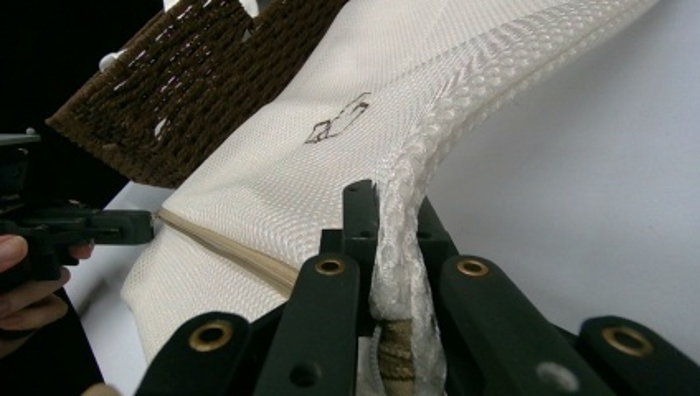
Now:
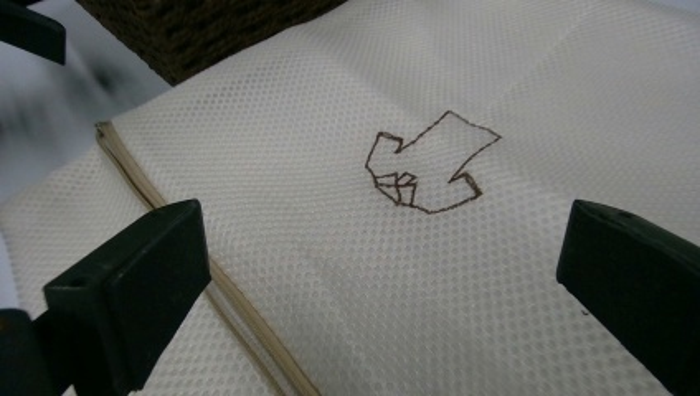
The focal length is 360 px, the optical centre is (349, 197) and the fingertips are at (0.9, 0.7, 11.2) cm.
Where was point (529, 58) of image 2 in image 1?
[420, 36]
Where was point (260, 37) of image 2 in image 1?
[234, 129]
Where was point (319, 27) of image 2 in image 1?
[272, 104]
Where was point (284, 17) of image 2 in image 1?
[246, 110]
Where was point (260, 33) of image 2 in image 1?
[233, 128]
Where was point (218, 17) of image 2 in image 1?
[202, 130]
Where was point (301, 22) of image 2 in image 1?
[259, 108]
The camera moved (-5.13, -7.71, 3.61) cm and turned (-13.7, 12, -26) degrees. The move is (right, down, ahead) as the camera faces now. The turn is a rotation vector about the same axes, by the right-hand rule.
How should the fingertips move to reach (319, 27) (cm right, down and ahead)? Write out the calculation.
In image 1: (272, 104)
Lens distortion: small
With the camera's turn undone = (272, 104) rotated by (13.7, -12, 26) degrees = (257, -51)
Disparity in y = -51 - 27 = -78 px
Pixels from centre = -51 - 197 = -248 px
Depth = (focal length · move down - pixels from centre · move ahead) / disparity = (360 · (-7.71) - (-248) · 3.61) / (-78) = (-2775.6 - (-895.28)) / (-78) = -1880.32 / (-78) = 24.1 cm
Right of the camera = (x - centre x) · depth / focal length = (319 - 349) · 24.1 / 360 = -2.0 cm
Down from the camera = (y - centre y) · depth / focal length = (27 - 197) · 24.1 / 360 = -11.4 cm
From the fingertips = (right, down, depth) - fingertips = (-2.0, -11.4, 24.1) - (0.9, 0.7, 11.2) = (-2.9, -12.1, 12.9) cm
Between the fingers? no
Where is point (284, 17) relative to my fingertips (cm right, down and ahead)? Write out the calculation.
In image 1: (246, 110)
Lens distortion: small
With the camera's turn undone = (246, 110) rotated by (13.7, -12, 26) degrees = (225, -62)
Disparity in y = -62 - 17 = -79 px
Pixels from centre = -62 - 197 = -259 px
Depth = (focal length · move down - pixels from centre · move ahead) / disparity = (360 · (-7.71) - (-259) · 3.61) / (-79) = (-2775.6 - (-934.99)) / (-79) = -1840.61 / (-79) = 23.3 cm
Right of the camera ≈ -4.2 cm
Down from the camera ≈ -11.8 cm
From the fingertips = (right, down, depth) - fingertips = (-4.2, -11.8, 23.3) - (0.9, 0.7, 11.2) = (-5.1, -12.5, 12.1) cm
Between the fingers? no
